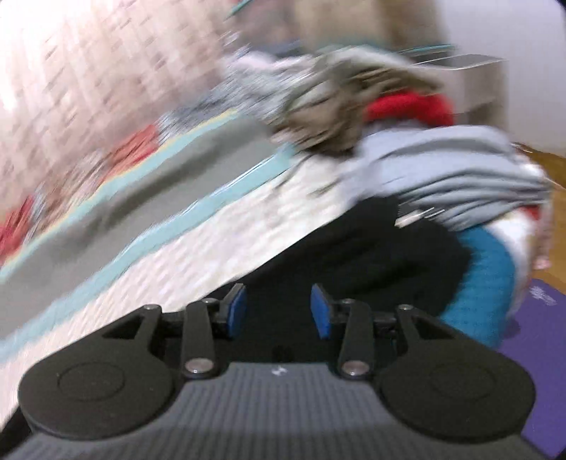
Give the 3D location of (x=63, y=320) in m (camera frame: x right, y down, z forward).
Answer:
(-0.468, 0.203, 0.410)

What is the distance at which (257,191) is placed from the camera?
21.12 inches

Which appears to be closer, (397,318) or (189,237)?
(397,318)

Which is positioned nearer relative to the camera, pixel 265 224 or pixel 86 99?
pixel 265 224

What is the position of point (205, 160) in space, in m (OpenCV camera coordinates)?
(-0.176, -0.166, 0.618)

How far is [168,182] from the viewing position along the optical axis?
0.604 metres

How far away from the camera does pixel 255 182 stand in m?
0.569

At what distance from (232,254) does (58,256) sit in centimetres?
54.3

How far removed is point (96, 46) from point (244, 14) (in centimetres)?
75.3

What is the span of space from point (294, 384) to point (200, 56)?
4.637ft

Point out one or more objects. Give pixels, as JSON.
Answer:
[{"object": "black pants", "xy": [382, 262]}, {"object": "purple mat", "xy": [541, 318]}]

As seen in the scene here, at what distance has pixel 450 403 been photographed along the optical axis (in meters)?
0.037

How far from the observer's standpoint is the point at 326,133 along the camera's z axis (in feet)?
1.397

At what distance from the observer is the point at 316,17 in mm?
624

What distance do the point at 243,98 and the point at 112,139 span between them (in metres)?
0.698

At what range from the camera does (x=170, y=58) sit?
1016mm

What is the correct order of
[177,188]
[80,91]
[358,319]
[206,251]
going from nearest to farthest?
[358,319] < [206,251] < [177,188] < [80,91]

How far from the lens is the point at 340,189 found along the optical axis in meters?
0.421
